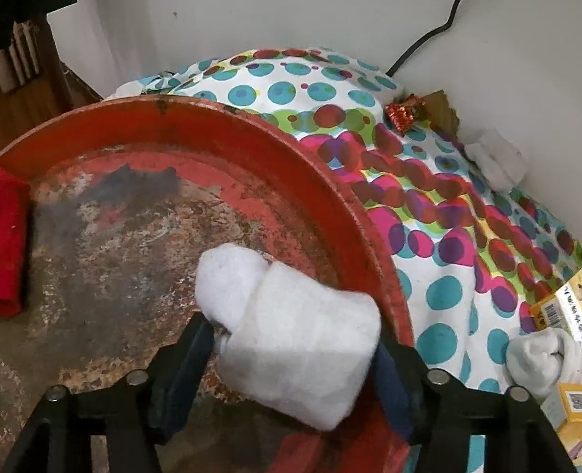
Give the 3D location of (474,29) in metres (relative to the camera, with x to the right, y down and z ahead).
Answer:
(0.192, -0.217, 0.212)

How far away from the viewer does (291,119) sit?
22.7 centimetres

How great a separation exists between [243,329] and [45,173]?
0.218 meters

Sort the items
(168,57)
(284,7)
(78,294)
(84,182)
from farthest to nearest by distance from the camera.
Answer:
(168,57)
(284,7)
(84,182)
(78,294)

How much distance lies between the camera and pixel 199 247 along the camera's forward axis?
16.8 cm

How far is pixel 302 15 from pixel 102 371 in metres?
0.459

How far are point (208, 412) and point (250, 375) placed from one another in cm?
5.0

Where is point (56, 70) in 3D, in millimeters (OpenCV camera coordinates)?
(-628, -451, 521)

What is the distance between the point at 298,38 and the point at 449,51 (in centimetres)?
22.7

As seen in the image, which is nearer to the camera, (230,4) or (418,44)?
(418,44)

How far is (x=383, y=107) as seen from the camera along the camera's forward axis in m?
0.241

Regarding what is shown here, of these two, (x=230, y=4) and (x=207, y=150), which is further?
(x=230, y=4)

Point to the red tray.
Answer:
(338, 213)

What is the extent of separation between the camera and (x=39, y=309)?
0.132m

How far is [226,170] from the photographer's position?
0.198m

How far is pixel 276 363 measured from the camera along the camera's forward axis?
0.095 metres

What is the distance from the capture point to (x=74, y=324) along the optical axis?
13.3 cm

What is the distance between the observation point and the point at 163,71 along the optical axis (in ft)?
2.306
